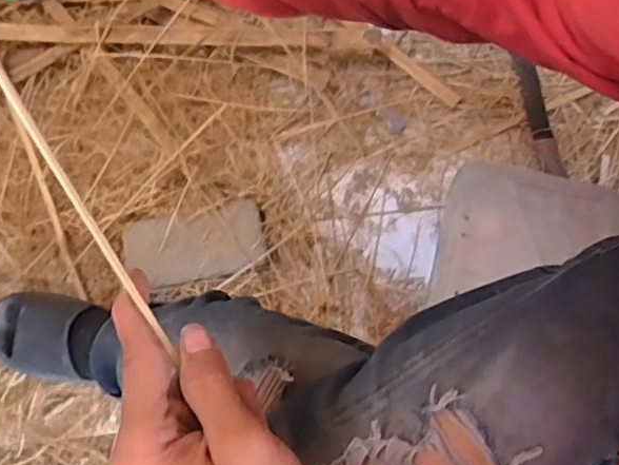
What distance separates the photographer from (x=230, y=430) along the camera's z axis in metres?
0.258

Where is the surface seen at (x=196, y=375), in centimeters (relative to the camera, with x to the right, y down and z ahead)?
(-5.1, 6.4, 27.3)

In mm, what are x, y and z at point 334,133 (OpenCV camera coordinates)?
(41, -162, 994)

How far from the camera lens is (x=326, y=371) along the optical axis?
1.383ft

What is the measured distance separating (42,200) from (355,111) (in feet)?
1.709

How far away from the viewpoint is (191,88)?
1.018 meters

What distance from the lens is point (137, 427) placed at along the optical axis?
0.844ft

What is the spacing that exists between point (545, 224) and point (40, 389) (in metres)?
0.766

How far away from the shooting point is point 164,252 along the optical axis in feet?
2.942

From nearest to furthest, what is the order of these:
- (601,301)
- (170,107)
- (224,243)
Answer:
1. (601,301)
2. (224,243)
3. (170,107)

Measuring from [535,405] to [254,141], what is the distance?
2.288 feet

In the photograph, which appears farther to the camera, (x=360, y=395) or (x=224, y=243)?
(x=224, y=243)

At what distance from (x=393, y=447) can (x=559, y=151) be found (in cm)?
76.4

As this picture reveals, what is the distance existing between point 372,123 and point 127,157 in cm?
39.2

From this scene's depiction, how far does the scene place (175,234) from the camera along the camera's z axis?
2.944 feet

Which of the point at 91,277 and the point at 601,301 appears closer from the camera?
the point at 601,301

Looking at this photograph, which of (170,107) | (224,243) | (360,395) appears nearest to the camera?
(360,395)

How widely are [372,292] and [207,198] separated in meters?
0.284

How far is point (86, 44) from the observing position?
3.267ft

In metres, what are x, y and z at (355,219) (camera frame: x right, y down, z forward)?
(0.073, -0.020, 0.956)

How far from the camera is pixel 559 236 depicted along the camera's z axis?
0.661 meters

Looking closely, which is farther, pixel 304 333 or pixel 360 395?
pixel 304 333

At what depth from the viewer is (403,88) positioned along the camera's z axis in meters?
1.028
